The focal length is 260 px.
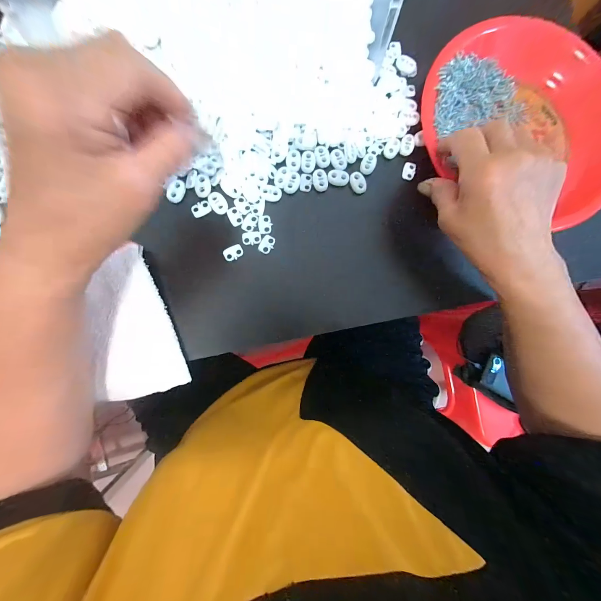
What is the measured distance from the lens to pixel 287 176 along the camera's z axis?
26.7cm

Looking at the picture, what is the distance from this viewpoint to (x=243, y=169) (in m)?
0.262

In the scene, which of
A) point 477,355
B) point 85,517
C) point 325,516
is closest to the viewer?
point 325,516

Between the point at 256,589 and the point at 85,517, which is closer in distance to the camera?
the point at 256,589

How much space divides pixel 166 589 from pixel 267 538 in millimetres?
61

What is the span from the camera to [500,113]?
29.2 cm

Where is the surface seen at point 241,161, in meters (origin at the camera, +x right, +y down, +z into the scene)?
(-0.058, -0.137, 0.260)

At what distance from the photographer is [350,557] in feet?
0.500

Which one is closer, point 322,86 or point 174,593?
point 174,593

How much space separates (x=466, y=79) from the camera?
0.282 m

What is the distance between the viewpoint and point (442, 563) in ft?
0.473

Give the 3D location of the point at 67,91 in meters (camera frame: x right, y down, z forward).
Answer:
(-0.095, -0.086, 0.108)

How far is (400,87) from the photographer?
282mm

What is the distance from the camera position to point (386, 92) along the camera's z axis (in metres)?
0.281

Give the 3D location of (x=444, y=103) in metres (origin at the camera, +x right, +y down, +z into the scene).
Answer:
(0.148, -0.203, 0.271)

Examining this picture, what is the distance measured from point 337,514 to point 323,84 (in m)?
0.363

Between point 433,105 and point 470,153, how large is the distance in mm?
112

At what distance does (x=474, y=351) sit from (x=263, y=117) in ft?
1.810

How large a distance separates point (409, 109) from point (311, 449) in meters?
0.350

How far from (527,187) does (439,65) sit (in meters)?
0.179

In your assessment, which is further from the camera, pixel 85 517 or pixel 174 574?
pixel 85 517

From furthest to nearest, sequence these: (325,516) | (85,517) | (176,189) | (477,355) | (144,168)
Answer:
(477,355), (176,189), (85,517), (325,516), (144,168)

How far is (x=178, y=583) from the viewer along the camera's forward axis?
154 millimetres
